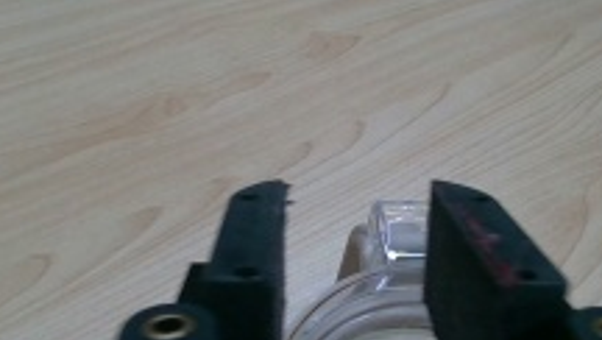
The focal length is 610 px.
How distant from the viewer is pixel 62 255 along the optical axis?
0.927 feet

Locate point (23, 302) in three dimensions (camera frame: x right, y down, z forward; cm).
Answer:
(-12.2, 5.8, 26.2)

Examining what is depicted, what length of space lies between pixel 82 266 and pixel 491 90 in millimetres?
266

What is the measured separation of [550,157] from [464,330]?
28.8cm

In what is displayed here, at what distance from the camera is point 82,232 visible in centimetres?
29.0

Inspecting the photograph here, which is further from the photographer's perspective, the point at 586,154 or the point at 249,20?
the point at 249,20

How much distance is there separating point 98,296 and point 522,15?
0.36 metres

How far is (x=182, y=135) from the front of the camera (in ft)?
1.11

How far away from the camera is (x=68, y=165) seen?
316mm

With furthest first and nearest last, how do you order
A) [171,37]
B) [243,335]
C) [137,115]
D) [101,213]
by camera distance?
[171,37], [137,115], [101,213], [243,335]

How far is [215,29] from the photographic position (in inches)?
16.02

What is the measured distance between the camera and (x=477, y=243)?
8.5 centimetres

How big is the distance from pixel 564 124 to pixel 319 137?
0.15 meters

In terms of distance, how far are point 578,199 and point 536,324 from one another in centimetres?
27.8

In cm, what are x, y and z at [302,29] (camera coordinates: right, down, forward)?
(0.1, -9.5, 41.6)

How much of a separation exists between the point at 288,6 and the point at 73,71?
155mm

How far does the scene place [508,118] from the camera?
14.51 inches

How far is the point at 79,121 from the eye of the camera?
33.8cm

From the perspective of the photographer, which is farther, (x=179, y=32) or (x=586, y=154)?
(x=179, y=32)

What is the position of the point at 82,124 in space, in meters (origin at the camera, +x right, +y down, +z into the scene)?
(-0.122, -0.025, 0.337)

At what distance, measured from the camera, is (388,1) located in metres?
0.45

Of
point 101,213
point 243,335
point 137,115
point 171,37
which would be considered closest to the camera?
point 243,335
